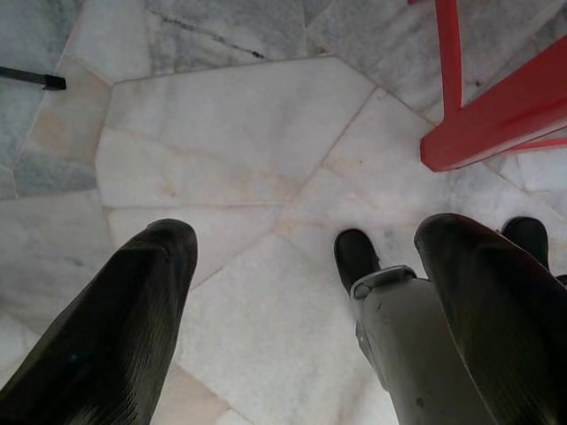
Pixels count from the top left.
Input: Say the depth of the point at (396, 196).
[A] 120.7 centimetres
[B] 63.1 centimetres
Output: [B]
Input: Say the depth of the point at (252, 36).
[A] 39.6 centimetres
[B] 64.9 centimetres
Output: [B]
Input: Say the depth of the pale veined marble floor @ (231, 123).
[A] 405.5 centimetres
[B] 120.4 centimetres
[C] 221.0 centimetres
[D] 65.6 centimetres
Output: [D]
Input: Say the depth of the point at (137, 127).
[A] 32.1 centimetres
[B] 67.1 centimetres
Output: [B]
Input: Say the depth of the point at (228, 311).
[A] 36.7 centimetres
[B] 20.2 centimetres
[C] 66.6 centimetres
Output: [C]
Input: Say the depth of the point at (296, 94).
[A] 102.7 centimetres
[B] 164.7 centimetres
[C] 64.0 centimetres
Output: [C]
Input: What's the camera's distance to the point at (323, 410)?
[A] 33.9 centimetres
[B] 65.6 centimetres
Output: [B]
